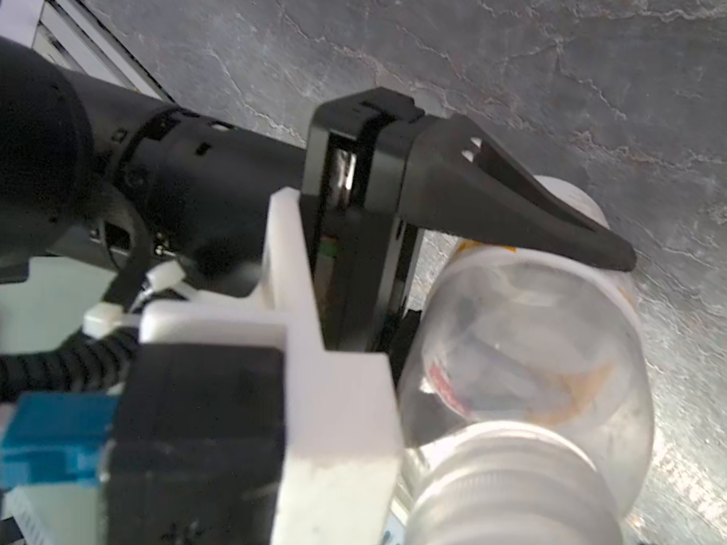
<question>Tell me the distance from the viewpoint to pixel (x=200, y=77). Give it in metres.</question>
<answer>0.503 m or so.</answer>
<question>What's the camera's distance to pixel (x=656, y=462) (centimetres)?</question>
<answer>Maybe 25.4 cm.</answer>
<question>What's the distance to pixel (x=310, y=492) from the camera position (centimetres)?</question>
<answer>Maybe 9.2 cm.</answer>
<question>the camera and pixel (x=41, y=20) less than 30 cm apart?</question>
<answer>No.</answer>
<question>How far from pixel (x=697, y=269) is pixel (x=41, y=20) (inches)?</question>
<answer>approx 26.9 in</answer>
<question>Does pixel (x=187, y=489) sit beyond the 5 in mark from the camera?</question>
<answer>No.</answer>
